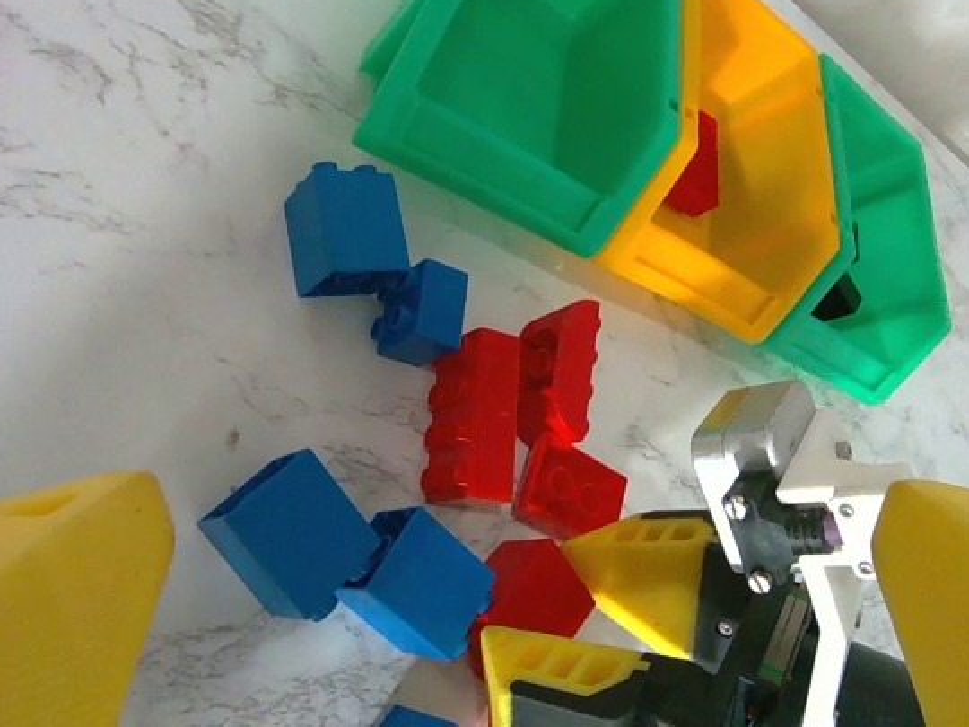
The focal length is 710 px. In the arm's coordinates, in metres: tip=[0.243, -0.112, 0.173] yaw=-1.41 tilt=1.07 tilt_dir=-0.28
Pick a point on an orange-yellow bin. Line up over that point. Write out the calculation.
Orange-yellow bin: pixel (693, 270)
Spot straight below the gripper: (212, 545)
Error right in the image ≈ 0.197 m
Error up in the image ≈ 0.135 m
Image right, in the arm's axes = (cos(yaw), sin(yaw)) = (cos(-1.41), sin(-1.41)) = (0.160, -0.987)
Image up, in the arm's axes = (-sin(yaw), cos(yaw)) = (0.987, 0.160)
Move = error right × image right + error up × image up = 0.197 × (0.160, -0.987) + 0.135 × (0.987, 0.160) = (0.165, -0.173) m
New position = tip + move = (0.243, -0.112) + (0.165, -0.173) = (0.408, -0.285) m
Distance to move = √(0.165² + (-0.173)²) = 0.239 m
Already lined up (within 0.02 m)? 0.239 ≥ 0.02, so no
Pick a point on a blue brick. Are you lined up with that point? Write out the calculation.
Blue brick: pixel (288, 530)
Spot straight below the gripper: (212, 545)
Error right in the image ≈ 0.018 m
Error up in the image ≈ 0.005 m
Image right, in the arm's axes = (cos(yaw), sin(yaw)) = (cos(-1.41), sin(-1.41)) = (0.160, -0.987)
Image up, in the arm's axes = (-sin(yaw), cos(yaw)) = (0.987, 0.160)
Move = error right × image right + error up × image up = 0.018 × (0.160, -0.987) + 0.005 × (0.987, 0.160) = (0.008, -0.017) m
New position = tip + move = (0.243, -0.112) + (0.008, -0.017) = (0.251, -0.129) m
Distance to move = √(0.008² + (-0.017)²) = 0.019 m
Lined up (within 0.02 m)? 0.019 < 0.02, so yes
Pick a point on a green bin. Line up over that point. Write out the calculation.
Green bin: pixel (523, 67)
Spot straight below the gripper: (212, 545)
Error right in the image ≈ 0.121 m
Error up in the image ≈ 0.246 m
Image right, in the arm's axes = (cos(yaw), sin(yaw)) = (cos(-1.41), sin(-1.41)) = (0.160, -0.987)
Image up, in the arm's axes = (-sin(yaw), cos(yaw)) = (0.987, 0.160)
Move = error right × image right + error up × image up = 0.121 × (0.160, -0.987) + 0.246 × (0.987, 0.160) = (0.262, -0.080) m
New position = tip + move = (0.243, -0.112) + (0.262, -0.080) = (0.505, -0.192) m
Distance to move = √(0.262² + (-0.080)²) = 0.274 m
Already lined up (within 0.02 m)? 0.274 ≥ 0.02, so no
